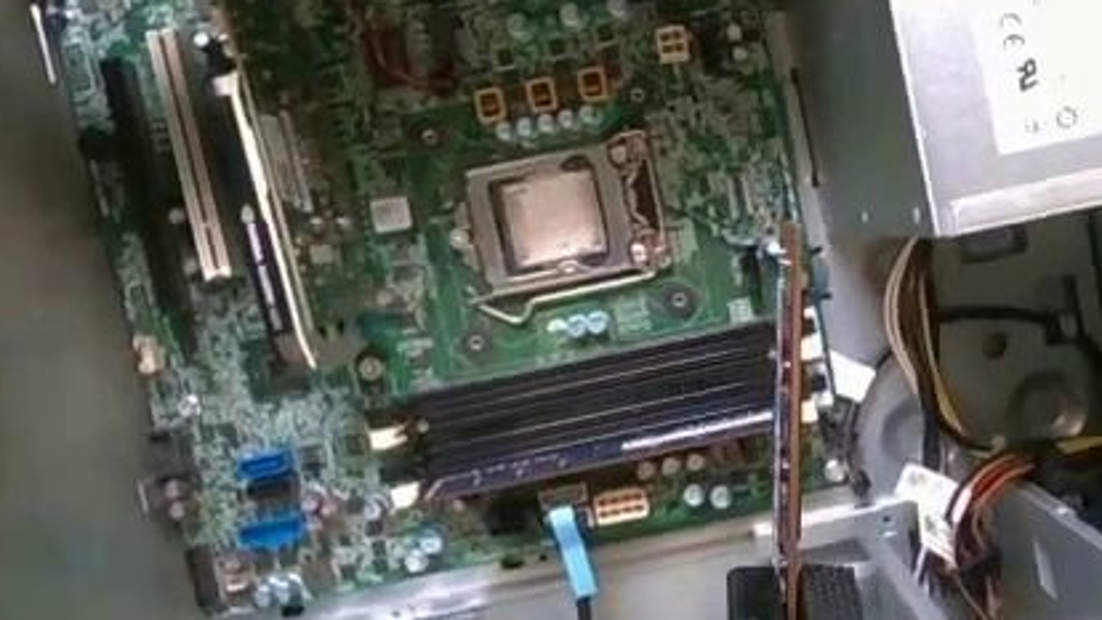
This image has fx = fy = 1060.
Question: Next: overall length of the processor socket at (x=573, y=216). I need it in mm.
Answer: 71

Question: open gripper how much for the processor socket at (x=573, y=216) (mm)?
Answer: 48

